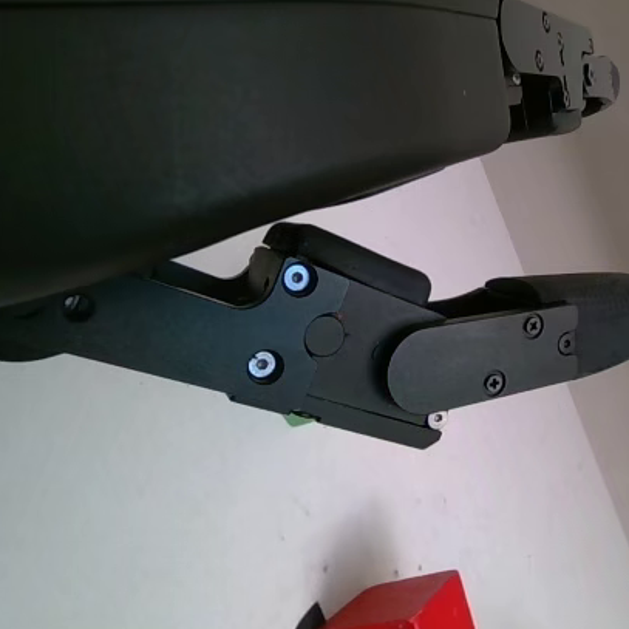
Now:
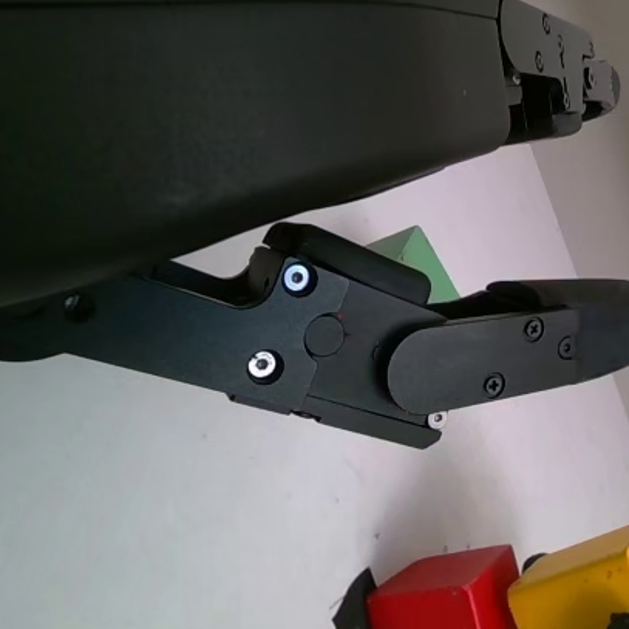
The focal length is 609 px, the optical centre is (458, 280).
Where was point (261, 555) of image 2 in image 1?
[205, 607]
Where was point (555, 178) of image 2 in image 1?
[503, 182]
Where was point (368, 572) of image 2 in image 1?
[317, 607]
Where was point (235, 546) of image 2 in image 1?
[176, 602]
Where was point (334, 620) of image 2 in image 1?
out of view
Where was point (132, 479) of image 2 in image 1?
[63, 551]
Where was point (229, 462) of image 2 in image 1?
[168, 517]
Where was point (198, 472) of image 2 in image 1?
[135, 532]
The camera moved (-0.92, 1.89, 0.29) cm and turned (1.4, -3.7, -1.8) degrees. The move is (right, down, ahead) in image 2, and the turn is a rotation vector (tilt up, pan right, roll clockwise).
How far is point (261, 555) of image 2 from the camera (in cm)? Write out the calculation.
In image 1: (205, 607)
Lens distortion: small
Corrected for the turn = (205, 607) rotated by (-1.4, 3.7, 1.8) degrees = (237, 611)
Disparity in y = 611 - 555 = 56 px
Pixels from centre = 611 - 280 = 331 px
Depth = (focal length * move down - pixels from centre * move ahead) / disparity = (609 * 1.89 - 331 * 0.29) / 56 = (1151.01 - 95.99) / 56 = 1055.02 / 56 = 18.8 cm
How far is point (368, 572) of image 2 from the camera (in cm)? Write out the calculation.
In image 1: (317, 607)
Lens distortion: small
Corrected for the turn = (317, 607) rotated by (-1.4, 3.7, 1.8) degrees = (346, 618)
Disparity in y = 618 - 572 = 46 px
Pixels from centre = 618 - 280 = 338 px
Depth = (focal length * move down - pixels from centre * move ahead) / disparity = (609 * 1.89 - 338 * 0.29) / 46 = (1151.01 - 98.02) / 46 = 1052.99 / 46 = 22.9 cm
